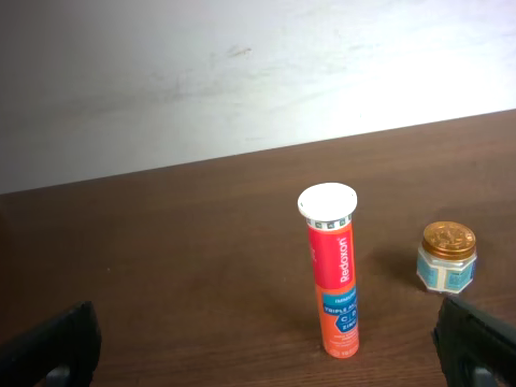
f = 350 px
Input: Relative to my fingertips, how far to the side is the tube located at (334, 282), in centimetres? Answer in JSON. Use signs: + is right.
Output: {"right_cm": 4.0}
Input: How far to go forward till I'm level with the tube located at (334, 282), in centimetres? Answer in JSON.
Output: {"estimate_cm": 10.0}
